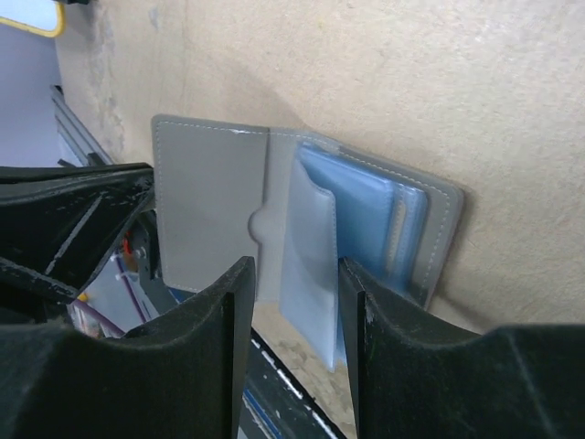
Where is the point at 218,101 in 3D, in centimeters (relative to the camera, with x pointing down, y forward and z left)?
(-7.8, 22.9, 5.2)

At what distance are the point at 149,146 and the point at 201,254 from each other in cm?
18.4

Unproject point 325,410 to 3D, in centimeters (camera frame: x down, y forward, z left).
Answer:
(11.9, 22.8, -1.7)

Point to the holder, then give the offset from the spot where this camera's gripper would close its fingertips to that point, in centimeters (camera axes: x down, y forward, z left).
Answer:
[206,200], offset (-2.8, 3.7, 4.7)

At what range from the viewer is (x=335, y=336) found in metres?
0.160

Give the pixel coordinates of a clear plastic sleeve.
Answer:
(311, 246)

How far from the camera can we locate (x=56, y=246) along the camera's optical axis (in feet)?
0.614

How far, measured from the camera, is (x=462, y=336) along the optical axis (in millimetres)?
72

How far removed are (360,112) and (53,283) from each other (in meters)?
0.175

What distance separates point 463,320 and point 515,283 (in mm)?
27

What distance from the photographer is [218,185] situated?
18.2 cm

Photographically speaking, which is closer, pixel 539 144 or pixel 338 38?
pixel 539 144

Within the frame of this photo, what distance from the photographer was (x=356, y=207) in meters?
0.148

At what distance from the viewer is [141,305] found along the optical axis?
47.7 centimetres

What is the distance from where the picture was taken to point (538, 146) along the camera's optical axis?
0.348ft

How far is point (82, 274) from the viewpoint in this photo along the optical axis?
199 mm

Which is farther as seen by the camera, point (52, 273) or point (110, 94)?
point (110, 94)

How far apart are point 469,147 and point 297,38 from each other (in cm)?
9.5

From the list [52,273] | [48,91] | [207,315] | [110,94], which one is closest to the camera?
[207,315]
